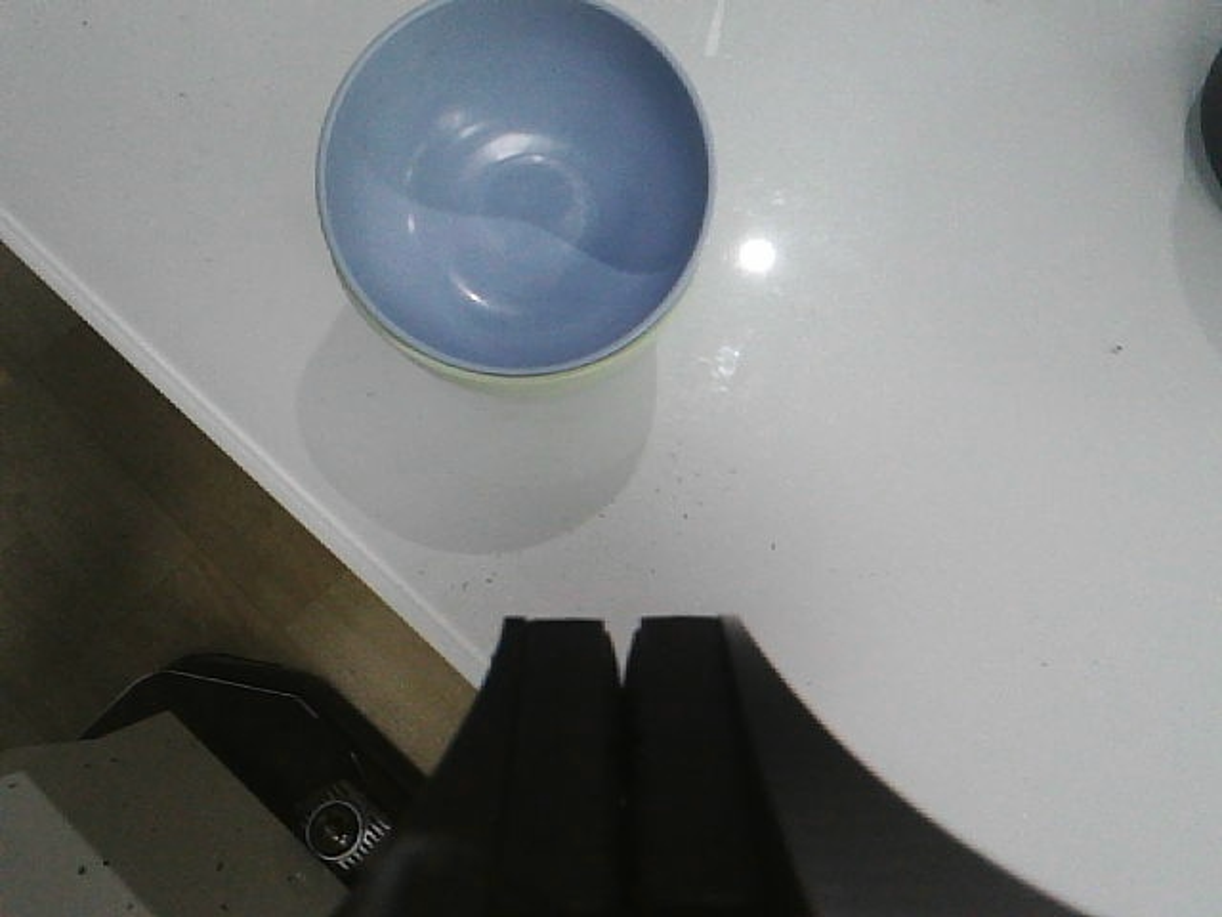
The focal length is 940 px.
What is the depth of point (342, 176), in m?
0.33
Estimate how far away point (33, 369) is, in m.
1.14
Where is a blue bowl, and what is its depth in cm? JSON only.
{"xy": [516, 144], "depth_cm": 37.1}
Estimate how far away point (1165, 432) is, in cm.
37.7
